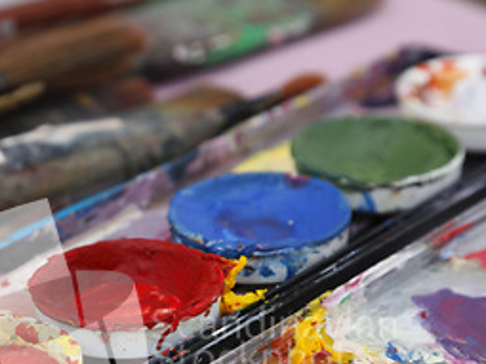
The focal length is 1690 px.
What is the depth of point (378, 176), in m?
0.303
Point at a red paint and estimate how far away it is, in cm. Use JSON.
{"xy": [124, 279], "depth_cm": 26.8}
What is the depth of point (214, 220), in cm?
28.7
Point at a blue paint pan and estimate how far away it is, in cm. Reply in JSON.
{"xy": [263, 222], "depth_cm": 28.8}
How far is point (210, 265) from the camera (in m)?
0.270
